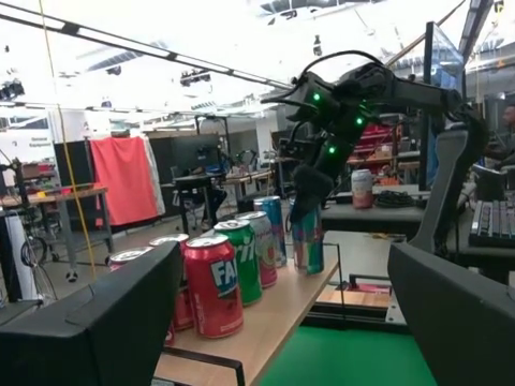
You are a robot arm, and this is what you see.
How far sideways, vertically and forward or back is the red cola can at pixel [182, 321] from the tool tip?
105 millimeters left, 256 millimeters down and 278 millimeters forward to reach the red cola can at pixel [182, 321].

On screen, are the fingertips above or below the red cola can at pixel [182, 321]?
In the 2D image, the fingertips are above the red cola can at pixel [182, 321].

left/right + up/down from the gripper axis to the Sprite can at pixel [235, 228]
Aligning the claw with the Sprite can at pixel [235, 228] in the gripper's own frame takes 39 millimeters left and 161 millimeters down.

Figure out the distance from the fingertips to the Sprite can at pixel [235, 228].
Something like 396 millimeters.

